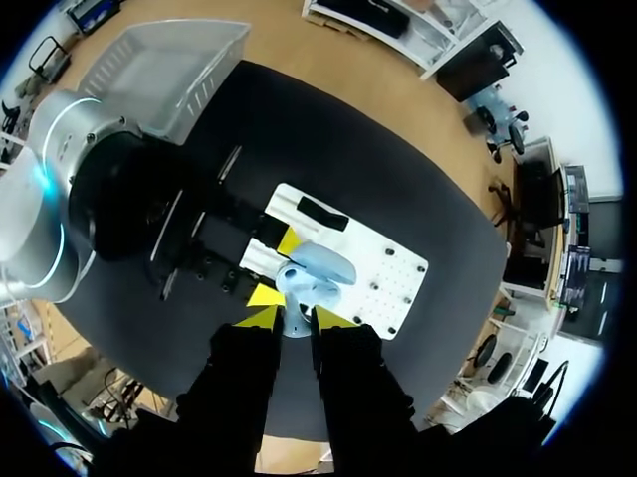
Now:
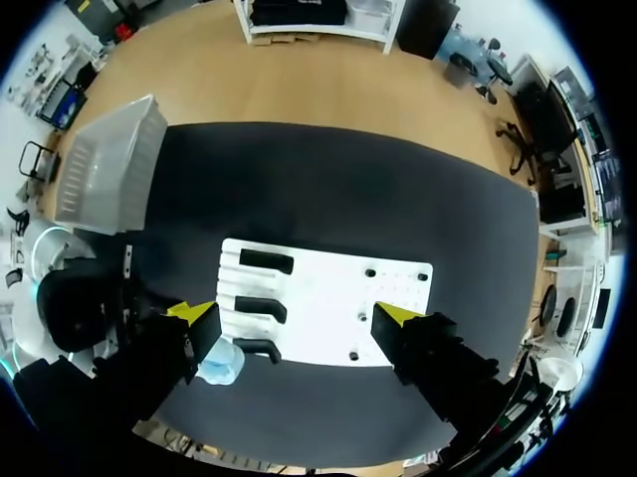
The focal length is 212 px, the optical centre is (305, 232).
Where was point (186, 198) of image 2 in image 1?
[248, 131]
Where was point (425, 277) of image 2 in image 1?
[422, 270]
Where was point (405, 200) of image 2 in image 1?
[424, 207]
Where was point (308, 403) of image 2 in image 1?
[299, 361]
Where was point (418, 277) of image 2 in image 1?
[417, 268]
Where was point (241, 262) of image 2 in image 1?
[298, 208]
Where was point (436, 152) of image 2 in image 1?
[453, 182]
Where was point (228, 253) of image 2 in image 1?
[279, 197]
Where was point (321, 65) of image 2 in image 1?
[361, 64]
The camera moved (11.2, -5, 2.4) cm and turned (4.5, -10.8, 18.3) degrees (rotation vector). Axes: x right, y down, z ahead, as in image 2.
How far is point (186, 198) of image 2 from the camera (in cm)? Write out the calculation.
Match in image 1: (248, 131)
Lens distortion: too large to triangulate
Estimated depth ≈ 28.4 cm
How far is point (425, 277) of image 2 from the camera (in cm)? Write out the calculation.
Match in image 1: (422, 270)
Lens distortion: too large to triangulate
Estimated depth ≈ 25.3 cm
